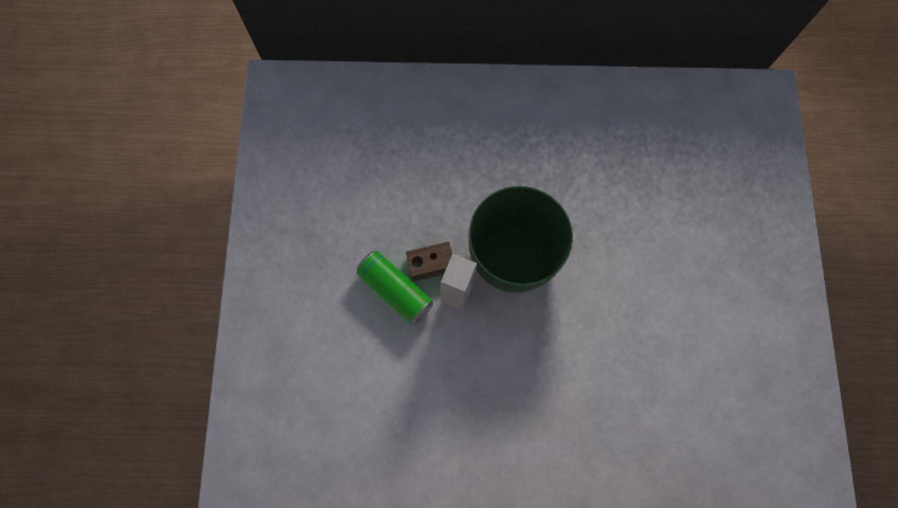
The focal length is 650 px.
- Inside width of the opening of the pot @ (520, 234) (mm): 154 millimeters
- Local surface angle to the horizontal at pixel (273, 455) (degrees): 0 degrees
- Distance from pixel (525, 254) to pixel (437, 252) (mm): 156 millimeters
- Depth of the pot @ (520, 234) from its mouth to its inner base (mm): 132 millimeters
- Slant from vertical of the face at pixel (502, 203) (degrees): 6 degrees
